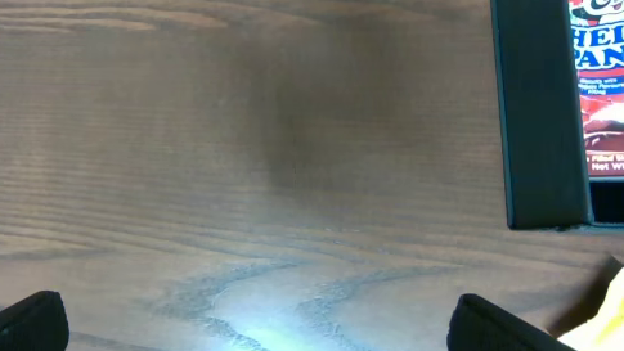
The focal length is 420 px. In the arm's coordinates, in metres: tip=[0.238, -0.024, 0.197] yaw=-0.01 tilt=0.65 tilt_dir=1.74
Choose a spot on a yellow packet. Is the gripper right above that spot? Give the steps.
Yellow packet: at (618, 338)
Going straight down, the gripper lands at: (289, 267)
Gap right in the image ≈ 0.196 m
Gap up in the image ≈ -0.037 m
Image right, in the arm's axes = (cos(yaw), sin(yaw)) = (cos(-0.01), sin(-0.01)) = (1.000, -0.010)
Image up, in the arm's axes = (-sin(yaw), cos(yaw)) = (0.010, 1.000)
Move = gap right * image right + gap up * image up = 0.196 * (1.000, -0.010) + (-0.037) * (0.010, 1.000) = (0.196, -0.039) m
Target = tip + move = (0.238, -0.024) + (0.196, -0.039) = (0.434, -0.063) m
Length of the move = sqrt(0.196^2 + (-0.039)^2) = 0.200 m
Lined up (within 0.02 m)? 0.200 >= 0.02, so no
